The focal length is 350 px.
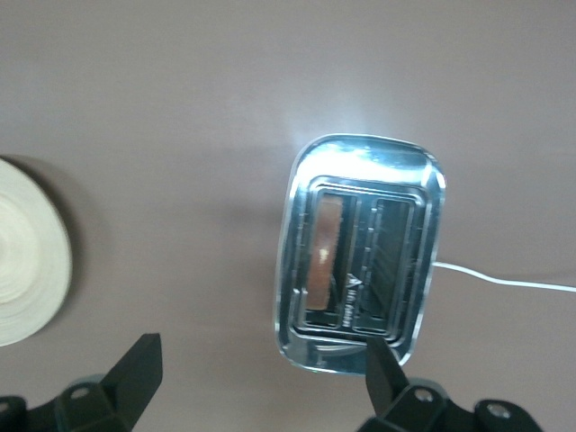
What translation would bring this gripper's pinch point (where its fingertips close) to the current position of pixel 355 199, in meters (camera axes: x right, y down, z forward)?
(0.075, -0.078, 0.180)

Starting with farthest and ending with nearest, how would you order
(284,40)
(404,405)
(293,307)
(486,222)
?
(486,222)
(284,40)
(293,307)
(404,405)

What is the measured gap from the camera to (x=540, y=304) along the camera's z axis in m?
0.537

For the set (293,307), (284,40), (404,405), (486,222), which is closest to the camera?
(404,405)

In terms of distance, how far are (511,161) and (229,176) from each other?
1.365 feet

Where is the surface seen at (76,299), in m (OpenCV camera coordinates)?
(-0.344, 0.132, 0.556)

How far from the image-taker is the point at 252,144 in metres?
0.511

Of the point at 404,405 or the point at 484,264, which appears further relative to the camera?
the point at 484,264

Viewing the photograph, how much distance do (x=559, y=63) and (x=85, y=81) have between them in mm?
677

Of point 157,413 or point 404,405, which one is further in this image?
point 157,413

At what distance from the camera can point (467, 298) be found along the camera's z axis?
53.8 cm

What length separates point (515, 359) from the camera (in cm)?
55.2

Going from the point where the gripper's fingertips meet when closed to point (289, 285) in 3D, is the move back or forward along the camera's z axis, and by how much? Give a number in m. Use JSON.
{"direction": "forward", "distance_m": 0.193}

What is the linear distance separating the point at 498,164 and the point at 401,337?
1.024 feet

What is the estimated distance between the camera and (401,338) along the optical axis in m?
0.364

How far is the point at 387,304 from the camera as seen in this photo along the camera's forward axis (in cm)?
38.1

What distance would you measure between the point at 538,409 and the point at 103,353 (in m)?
0.719

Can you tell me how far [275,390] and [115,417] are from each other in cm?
52.7

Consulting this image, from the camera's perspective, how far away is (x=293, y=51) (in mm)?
490

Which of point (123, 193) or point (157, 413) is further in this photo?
point (157, 413)

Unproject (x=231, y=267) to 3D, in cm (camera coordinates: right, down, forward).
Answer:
(-9.1, 7.8, 54.1)

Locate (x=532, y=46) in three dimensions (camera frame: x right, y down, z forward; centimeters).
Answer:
(33.8, -23.9, 48.1)

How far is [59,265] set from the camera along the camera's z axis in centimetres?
52.0

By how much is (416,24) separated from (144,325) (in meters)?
0.609

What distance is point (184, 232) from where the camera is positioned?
534 mm

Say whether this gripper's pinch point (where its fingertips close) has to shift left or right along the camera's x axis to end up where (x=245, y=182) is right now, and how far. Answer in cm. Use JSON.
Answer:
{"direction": "left", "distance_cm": 5.6}

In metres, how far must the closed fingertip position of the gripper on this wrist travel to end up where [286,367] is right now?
0.442
